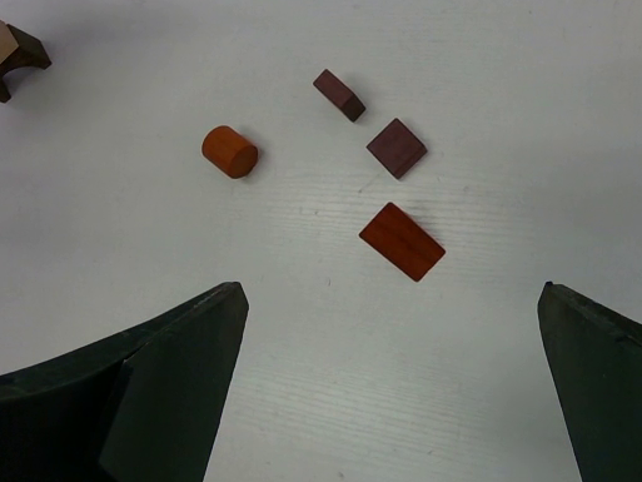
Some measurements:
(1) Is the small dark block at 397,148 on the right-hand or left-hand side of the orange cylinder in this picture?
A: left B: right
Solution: B: right
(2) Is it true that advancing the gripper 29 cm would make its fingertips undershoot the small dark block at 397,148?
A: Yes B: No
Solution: B: No
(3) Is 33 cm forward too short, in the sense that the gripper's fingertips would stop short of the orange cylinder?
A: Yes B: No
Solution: B: No
